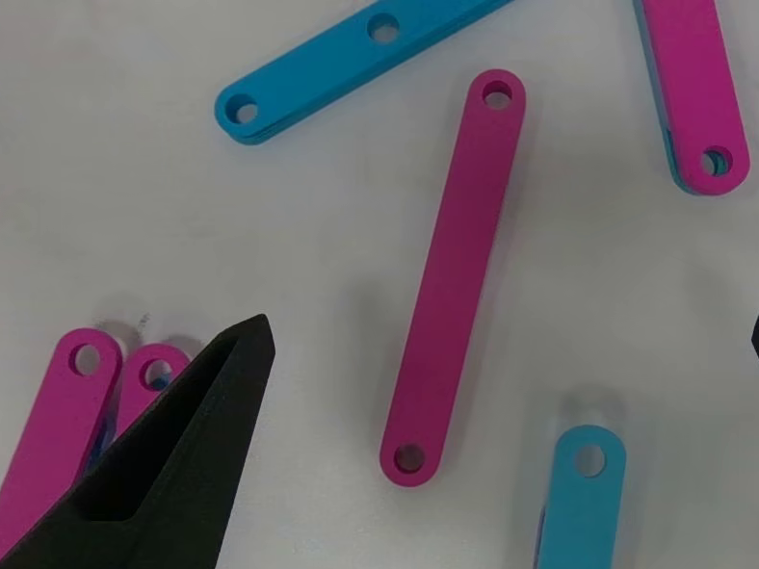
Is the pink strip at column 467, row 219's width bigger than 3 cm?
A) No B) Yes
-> A) No
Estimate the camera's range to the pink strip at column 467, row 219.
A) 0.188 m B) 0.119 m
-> A) 0.188 m
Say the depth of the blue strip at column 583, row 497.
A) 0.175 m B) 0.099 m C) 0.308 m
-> A) 0.175 m
